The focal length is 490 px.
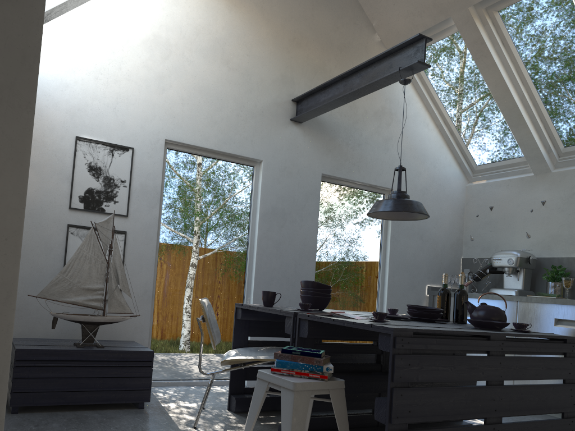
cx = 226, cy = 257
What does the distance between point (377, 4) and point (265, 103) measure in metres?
1.72

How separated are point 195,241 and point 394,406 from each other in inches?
101

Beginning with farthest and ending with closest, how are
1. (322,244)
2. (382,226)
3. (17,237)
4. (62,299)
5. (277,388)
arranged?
(382,226), (322,244), (62,299), (277,388), (17,237)

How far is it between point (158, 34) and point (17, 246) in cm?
288

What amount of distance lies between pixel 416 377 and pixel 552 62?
12.6 feet

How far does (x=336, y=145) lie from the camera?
506cm

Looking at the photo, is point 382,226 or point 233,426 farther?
point 382,226

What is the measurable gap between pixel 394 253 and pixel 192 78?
2838 mm

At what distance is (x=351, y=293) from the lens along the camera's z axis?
5.22 metres

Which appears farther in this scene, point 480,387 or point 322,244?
point 322,244

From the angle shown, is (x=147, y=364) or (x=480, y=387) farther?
(x=147, y=364)

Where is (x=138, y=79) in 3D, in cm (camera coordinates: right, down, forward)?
(-72, -149, 413)

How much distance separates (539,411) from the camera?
8.97ft

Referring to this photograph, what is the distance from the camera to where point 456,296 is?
134 inches

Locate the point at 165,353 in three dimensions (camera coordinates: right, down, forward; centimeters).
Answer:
(-55, 84, 430)

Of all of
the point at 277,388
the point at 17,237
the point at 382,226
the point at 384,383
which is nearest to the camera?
the point at 17,237

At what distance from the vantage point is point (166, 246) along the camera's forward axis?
4319 mm

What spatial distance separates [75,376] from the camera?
3252 mm

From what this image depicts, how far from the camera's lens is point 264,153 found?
4.67 meters

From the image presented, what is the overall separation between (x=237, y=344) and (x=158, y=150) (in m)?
1.78

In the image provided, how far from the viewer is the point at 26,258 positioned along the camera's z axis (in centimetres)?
372

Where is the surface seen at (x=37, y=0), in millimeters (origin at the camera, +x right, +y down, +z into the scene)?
(-790, -1092, 2084)

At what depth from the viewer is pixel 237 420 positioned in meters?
3.39
